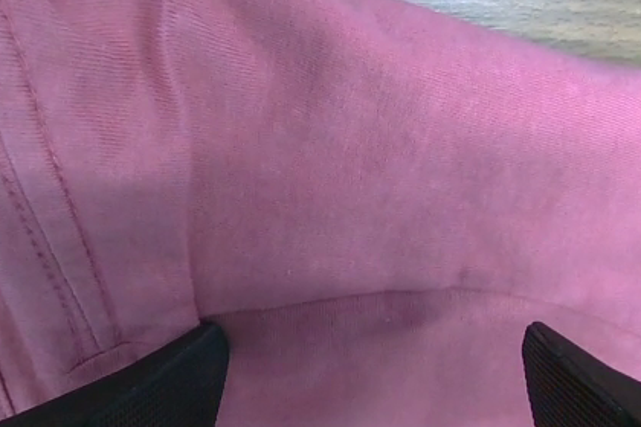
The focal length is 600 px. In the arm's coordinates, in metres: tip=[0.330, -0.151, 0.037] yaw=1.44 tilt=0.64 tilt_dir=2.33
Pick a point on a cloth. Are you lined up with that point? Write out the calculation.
Cloth: pixel (167, 134)
Spot straight below the gripper: (349, 310)
Error right in the image ≈ -0.040 m
Error up in the image ≈ 0.051 m
Image right, in the arm's axes = (cos(yaw), sin(yaw)) = (cos(1.44), sin(1.44)) = (0.130, 0.991)
Image up, in the arm's axes = (-sin(yaw), cos(yaw)) = (-0.991, 0.130)
Move = error right · image right + error up · image up = -0.040 · (0.130, 0.991) + 0.051 · (-0.991, 0.130) = (-0.056, -0.033) m
Target = tip + move = (0.330, -0.151) + (-0.056, -0.033) = (0.274, -0.184) m
Length of the move = √((-0.056)² + (-0.033)²) = 0.065 m
Lined up (within 0.02 m)? 0.065 ≥ 0.02, so no
